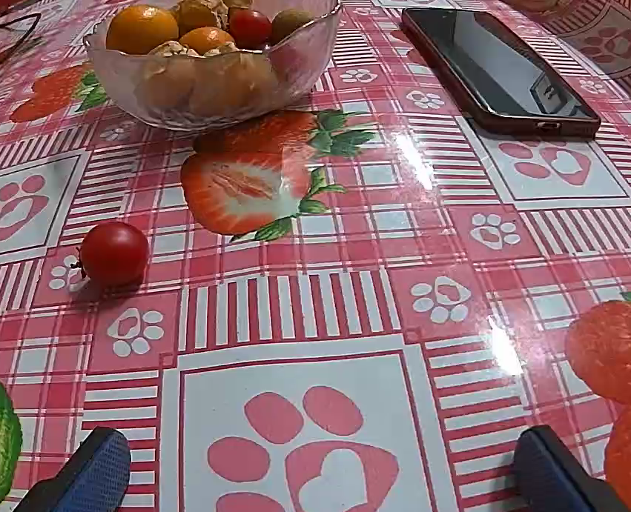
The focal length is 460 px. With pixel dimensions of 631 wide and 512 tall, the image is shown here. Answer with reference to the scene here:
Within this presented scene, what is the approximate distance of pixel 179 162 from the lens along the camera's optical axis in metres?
0.188

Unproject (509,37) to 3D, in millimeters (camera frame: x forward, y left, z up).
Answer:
(263, -129, 151)

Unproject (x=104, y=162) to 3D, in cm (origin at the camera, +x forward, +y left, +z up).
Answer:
(19.1, 9.7, 4.5)

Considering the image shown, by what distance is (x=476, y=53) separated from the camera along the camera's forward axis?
0.240m

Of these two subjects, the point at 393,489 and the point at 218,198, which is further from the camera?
the point at 218,198

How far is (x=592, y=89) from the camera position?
0.240 meters

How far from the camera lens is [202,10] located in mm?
204

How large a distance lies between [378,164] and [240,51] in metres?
0.071

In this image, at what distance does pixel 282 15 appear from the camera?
8.26 inches

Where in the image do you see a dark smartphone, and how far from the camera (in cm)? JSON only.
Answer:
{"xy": [497, 70], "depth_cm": 22.7}

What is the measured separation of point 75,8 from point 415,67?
392mm

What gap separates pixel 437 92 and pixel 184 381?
18.9 centimetres

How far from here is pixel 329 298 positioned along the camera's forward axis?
13.8cm

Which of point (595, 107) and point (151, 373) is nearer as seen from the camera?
point (151, 373)

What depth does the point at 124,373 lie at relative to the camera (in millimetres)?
121

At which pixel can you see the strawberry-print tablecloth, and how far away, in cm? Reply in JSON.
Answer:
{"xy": [317, 271], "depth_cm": 14.5}

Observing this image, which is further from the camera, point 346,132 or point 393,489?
point 346,132

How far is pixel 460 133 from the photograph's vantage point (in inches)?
7.81

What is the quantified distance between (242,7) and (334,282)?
176mm
